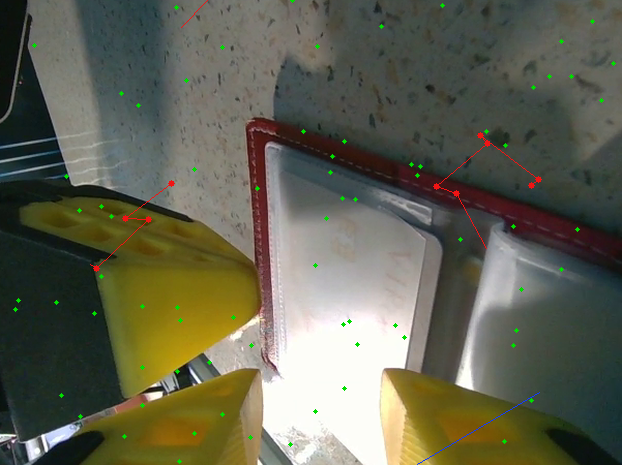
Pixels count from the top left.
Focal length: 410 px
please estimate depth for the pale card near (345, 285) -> about 10.7 centimeters
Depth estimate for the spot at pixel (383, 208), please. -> about 8.8 centimeters
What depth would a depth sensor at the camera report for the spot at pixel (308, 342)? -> about 13.4 centimeters
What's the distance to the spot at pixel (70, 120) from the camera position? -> about 39.9 centimeters
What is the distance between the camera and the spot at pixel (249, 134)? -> about 13.0 centimeters
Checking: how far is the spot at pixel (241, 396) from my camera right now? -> about 7.5 centimeters
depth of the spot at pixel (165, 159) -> about 21.6 centimeters
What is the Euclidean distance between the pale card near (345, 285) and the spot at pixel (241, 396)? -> about 4.2 centimeters
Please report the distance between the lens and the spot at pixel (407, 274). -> about 8.8 centimeters
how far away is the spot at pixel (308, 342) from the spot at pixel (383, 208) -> about 6.4 centimeters
